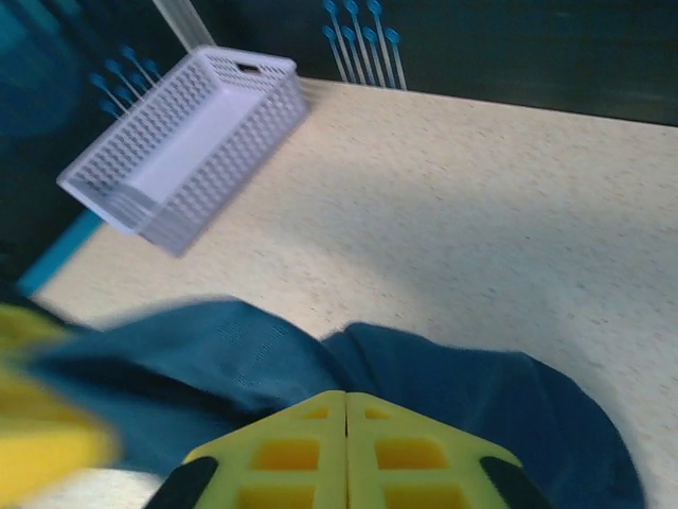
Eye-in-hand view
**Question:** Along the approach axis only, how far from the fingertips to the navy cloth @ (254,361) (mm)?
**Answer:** 39mm forward.

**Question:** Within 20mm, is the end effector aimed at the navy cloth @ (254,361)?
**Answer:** nope

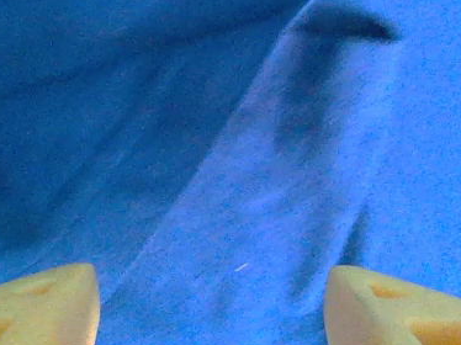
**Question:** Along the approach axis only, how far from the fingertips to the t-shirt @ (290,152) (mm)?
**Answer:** 72mm forward.

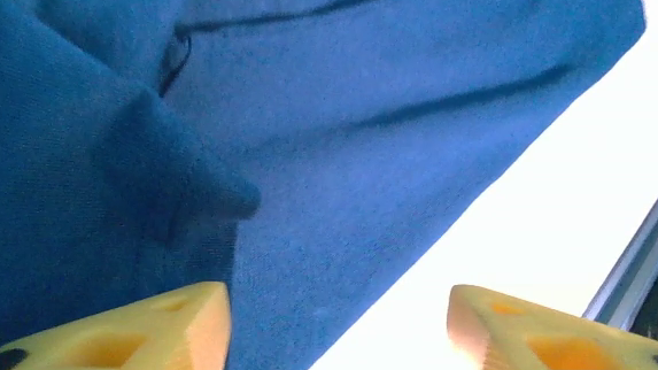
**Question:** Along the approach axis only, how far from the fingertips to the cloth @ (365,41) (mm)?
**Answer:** 122mm forward.

